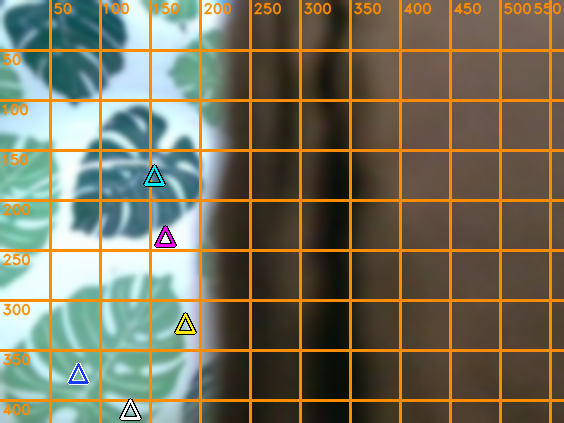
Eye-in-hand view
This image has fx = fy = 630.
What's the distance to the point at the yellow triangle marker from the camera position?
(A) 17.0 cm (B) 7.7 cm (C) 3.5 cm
A
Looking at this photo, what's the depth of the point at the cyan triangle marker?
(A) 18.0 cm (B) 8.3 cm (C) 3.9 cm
A
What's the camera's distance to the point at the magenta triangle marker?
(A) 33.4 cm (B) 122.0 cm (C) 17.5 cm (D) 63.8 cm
C
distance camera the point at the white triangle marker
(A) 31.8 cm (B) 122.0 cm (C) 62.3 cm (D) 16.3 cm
D
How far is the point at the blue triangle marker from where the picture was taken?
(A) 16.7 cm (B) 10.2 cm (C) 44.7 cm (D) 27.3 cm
A
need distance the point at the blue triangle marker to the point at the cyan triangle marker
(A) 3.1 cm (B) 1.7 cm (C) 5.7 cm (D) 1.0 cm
C
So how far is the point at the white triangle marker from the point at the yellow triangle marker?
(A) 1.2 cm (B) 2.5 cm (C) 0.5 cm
B
